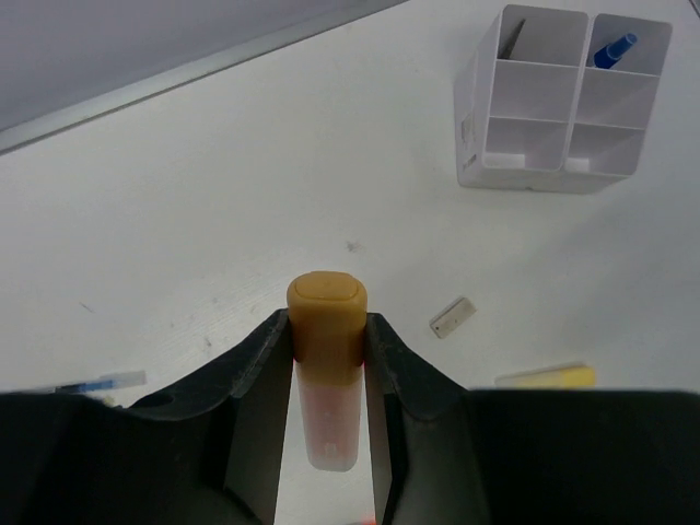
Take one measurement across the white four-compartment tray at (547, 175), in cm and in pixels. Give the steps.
Actual size: about 22.0 cm
Edge pixels: (453, 92), (653, 110)
Size in the image = sqrt((653 - 453)^2 + (110 - 92)^2) = 201 px
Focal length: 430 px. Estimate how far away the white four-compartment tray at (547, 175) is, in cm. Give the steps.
Distance = focal length * actual size / size in the image = 430 * 22.0 / 201 = 47.1 cm
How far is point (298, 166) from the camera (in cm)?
50.1
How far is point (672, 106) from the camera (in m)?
0.583
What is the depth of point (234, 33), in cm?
50.3
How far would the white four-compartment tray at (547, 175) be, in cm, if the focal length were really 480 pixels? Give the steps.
Distance = focal length * actual size / size in the image = 480 * 22.0 / 201 = 52.5 cm
